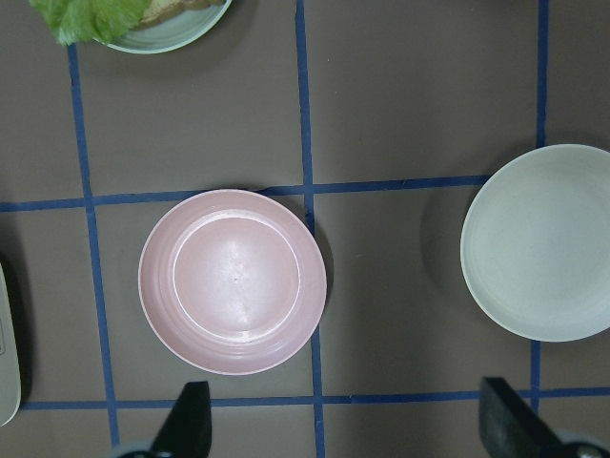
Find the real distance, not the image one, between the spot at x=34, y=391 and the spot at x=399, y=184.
19.3in.

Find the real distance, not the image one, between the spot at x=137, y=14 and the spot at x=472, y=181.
14.9in.

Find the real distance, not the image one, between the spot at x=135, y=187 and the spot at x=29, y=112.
5.5in.

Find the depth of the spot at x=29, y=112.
18.9in.

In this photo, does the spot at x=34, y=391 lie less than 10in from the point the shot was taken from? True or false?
False.

